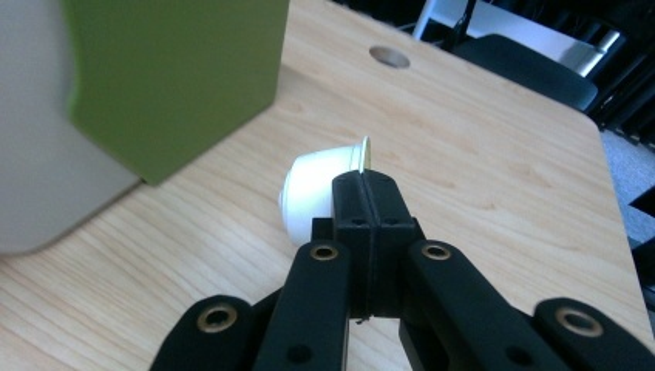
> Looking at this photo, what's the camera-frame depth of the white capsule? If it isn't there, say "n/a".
About 13.4 centimeters
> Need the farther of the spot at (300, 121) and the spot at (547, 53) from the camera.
The spot at (547, 53)
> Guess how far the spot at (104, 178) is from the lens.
About 16.2 centimeters
